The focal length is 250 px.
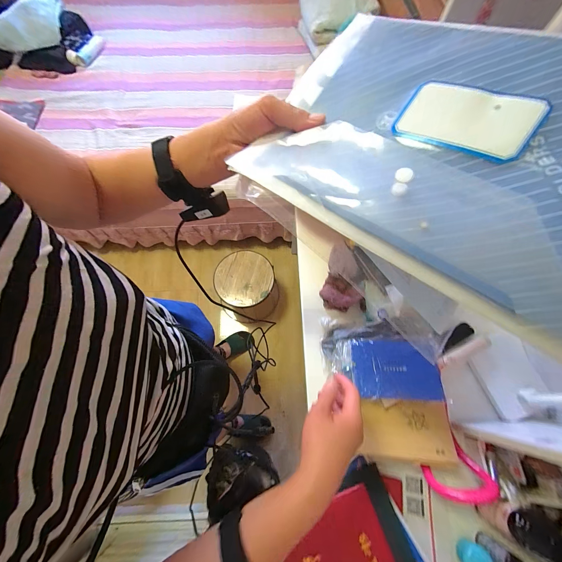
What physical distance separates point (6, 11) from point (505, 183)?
223.0 cm

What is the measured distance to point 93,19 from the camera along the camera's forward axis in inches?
62.44

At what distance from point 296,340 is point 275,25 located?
1.913 metres

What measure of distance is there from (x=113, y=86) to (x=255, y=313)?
1.458 metres

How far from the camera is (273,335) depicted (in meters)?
1.371

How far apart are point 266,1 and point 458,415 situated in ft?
7.618

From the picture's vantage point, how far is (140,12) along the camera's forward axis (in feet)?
5.197

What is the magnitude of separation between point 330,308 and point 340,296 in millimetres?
51

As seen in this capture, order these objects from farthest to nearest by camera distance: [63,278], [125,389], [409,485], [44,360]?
1. [409,485]
2. [125,389]
3. [63,278]
4. [44,360]

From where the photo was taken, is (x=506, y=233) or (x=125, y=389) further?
(x=125, y=389)

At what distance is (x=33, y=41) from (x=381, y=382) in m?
2.218

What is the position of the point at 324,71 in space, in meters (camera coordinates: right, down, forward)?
(0.048, -0.229, 0.268)

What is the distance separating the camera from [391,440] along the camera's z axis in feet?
1.533

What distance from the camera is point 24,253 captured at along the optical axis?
0.171 metres

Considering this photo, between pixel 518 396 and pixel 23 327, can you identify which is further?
pixel 518 396

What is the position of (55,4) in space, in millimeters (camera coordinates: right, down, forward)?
(-1138, -1395, 1239)

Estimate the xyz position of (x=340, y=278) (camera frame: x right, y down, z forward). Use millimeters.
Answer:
(150, -7, 622)

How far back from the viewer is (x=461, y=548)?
17.68 inches

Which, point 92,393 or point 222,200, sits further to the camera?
point 222,200

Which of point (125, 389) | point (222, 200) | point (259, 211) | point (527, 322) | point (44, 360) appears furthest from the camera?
point (259, 211)

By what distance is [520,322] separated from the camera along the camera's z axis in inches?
5.87

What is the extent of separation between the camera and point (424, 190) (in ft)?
0.625

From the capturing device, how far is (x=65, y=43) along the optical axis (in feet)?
4.241
